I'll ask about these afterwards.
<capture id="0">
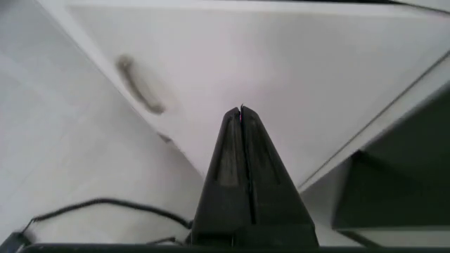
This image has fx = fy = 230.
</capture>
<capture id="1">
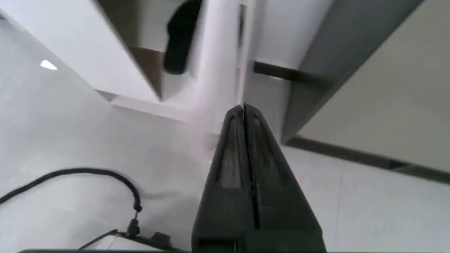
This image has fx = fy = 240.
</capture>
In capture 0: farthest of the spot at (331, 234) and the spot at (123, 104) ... the spot at (123, 104)
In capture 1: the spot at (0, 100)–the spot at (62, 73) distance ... 27.0 cm
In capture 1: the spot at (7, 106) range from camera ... 101.6 cm
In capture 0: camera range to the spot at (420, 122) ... 60.6 cm
